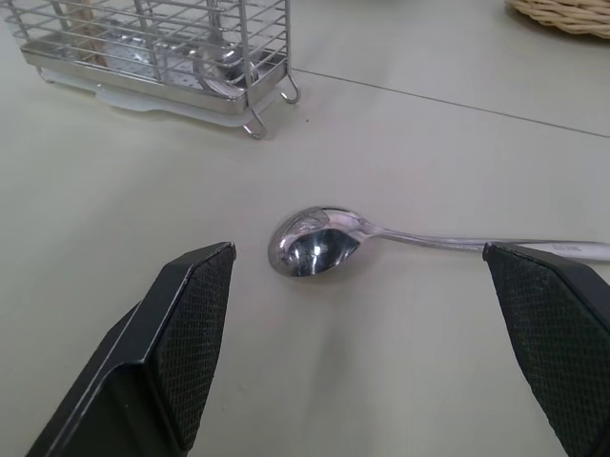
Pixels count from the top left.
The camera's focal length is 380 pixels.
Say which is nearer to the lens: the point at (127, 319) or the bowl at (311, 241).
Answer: The point at (127, 319).
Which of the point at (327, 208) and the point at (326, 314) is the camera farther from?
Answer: The point at (327, 208).
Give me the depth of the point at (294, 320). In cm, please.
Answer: 15.3 cm.
